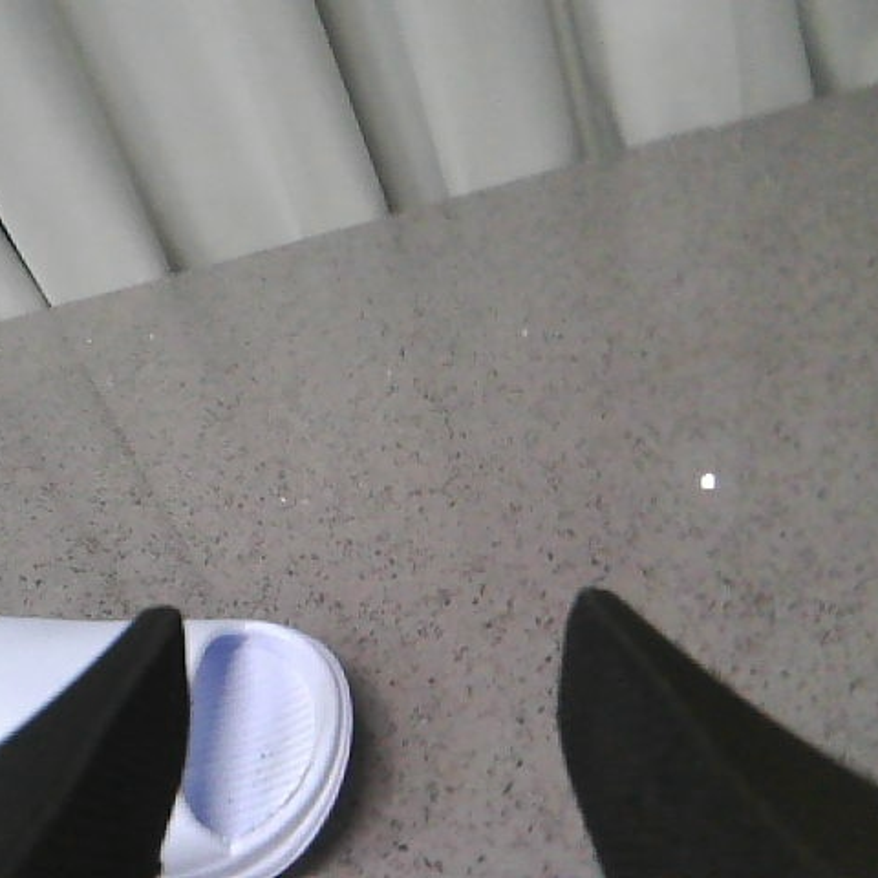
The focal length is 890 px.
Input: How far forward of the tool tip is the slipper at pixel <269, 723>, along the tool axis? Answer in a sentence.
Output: The forward offset of the slipper at pixel <269, 723> from the gripper's fingertips along the approach axis is 142 millimeters.
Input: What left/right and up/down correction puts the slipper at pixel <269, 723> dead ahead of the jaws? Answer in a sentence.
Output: Relative to where the gripper currently aims, the slipper at pixel <269, 723> lies 34 millimeters left and 125 millimeters down.
